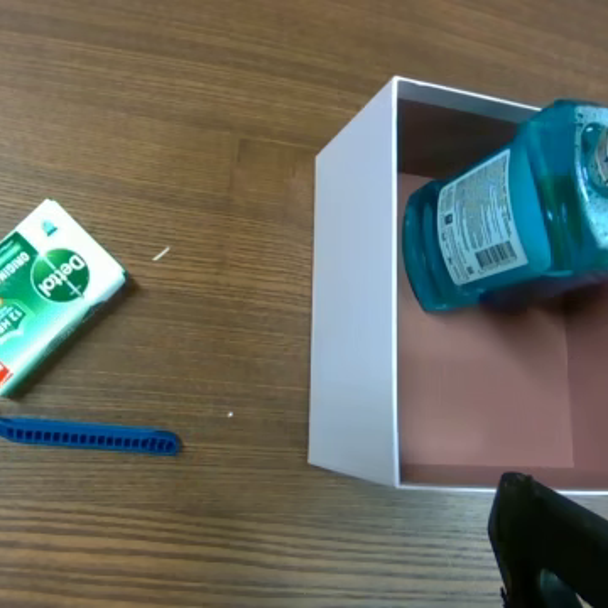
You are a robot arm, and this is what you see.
Swinging the camera to the right, is the green soap carton at pixel (17, 303) lost from view later or earlier than the middle of the current shot?
Earlier.
Swiping the blue mouthwash bottle at pixel (517, 225) toward the gripper: right or left, from the camera's view?
Left.
If this image is rotated 90 degrees clockwise, would the blue mouthwash bottle at pixel (517, 225) end up above or below the gripper?
Below.
Would a small pan to the left move the green soap carton at pixel (17, 303) closer to the edge of the picture?
No.
